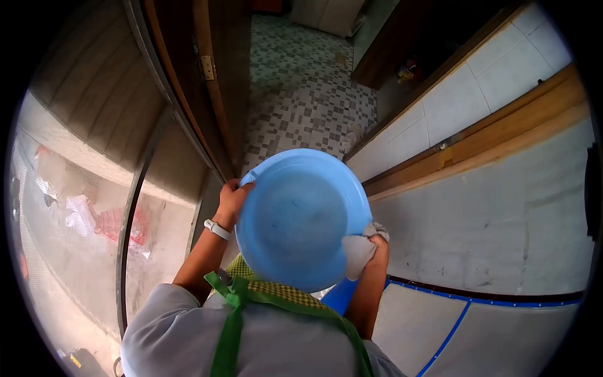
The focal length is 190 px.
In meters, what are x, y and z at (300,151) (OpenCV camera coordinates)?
(-0.015, -0.109, 0.530)

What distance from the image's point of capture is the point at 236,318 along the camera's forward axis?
18.8 centimetres

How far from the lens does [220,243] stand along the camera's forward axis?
13.93 inches

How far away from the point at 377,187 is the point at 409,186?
8.66 inches

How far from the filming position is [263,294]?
26.0cm

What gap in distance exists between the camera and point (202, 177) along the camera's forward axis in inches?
29.39

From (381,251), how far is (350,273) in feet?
0.318

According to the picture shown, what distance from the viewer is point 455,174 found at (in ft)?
1.518

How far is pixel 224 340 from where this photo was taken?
0.148 metres

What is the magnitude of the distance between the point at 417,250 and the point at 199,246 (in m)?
0.665

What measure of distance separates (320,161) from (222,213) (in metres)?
0.306

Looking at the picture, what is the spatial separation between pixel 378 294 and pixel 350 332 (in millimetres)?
169

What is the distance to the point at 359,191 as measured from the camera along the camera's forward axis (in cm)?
55.7

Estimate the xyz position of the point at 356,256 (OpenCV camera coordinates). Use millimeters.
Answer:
(127, 163, 455)

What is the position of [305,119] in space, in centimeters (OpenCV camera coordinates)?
(-0.5, -61.2, 156.6)

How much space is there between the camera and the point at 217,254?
350mm

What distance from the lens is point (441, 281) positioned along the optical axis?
1.394 feet

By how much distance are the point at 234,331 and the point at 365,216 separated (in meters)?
0.454
